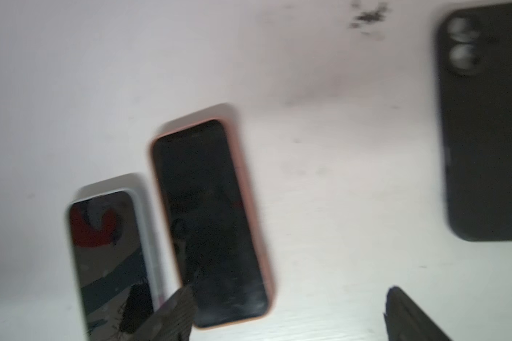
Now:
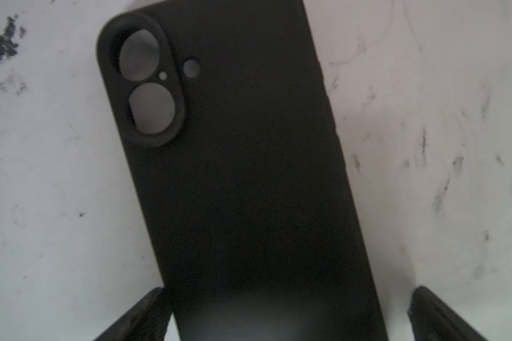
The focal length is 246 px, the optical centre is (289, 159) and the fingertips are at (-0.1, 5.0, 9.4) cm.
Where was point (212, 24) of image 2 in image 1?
[507, 21]
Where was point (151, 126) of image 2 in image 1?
[460, 66]
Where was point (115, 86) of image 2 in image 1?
[446, 42]
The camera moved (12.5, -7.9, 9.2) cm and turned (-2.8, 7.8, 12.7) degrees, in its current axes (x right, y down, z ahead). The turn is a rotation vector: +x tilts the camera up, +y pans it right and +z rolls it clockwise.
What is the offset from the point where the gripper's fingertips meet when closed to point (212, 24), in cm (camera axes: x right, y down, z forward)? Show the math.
Match in image 1: (507, 21)
Lens distortion: small
Without the rotation = (507, 21) rotated by (2.8, -7.8, -12.7) degrees = (426, -20)
Parallax in x = 426 − 212 = 214 px
Pixels from centre = 426 − 289 = 137 px
Depth = (focal length × move right − pixels from centre × move ahead) / parallax = (246 × 12.5 − 137 × 9.2) / 214 = (3075 − 1260.4) / 214 = 1814.6 / 214 = 8.5 cm
Right of the camera ≈ -2.7 cm
Down from the camera ≈ -4.4 cm
Offset = (right, down, depth) − fingertips = (-2.7, -4.4, 8.5) − (-0.1, 5.0, 9.4) = (-2.6, -9.4, -0.9) cm
Would closing now pinch that exact spot? no
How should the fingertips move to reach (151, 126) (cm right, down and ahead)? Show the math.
Match in image 1: (460, 66)
Lens distortion: small
Without the rotation = (460, 66) rotated by (2.8, -7.8, -12.7) degrees = (394, 29)
Parallax in x = 394 − 151 = 243 px
Pixels from centre = 394 − 289 = 105 px
Depth = (focal length × move right − pixels from centre × move ahead) / parallax = (246 × 12.5 − 105 × 9.2) / 243 = (3075 − 966) / 243 = 2109 / 243 = 8.7 cm
Right of the camera = (x − centre x) × depth / focal length = (151 − 289) × 8.7 / 246 = -4.9 cm
Down from the camera = (y − centre y) × depth / focal length = (126 − 159) × 8.7 / 246 = -1.2 cm
Offset = (right, down, depth) − fingertips = (-4.9, -1.2, 8.7) − (-0.1, 5.0, 9.4) = (-4.8, -6.2, -0.7) cm
Would closing now pinch that exact spot? no
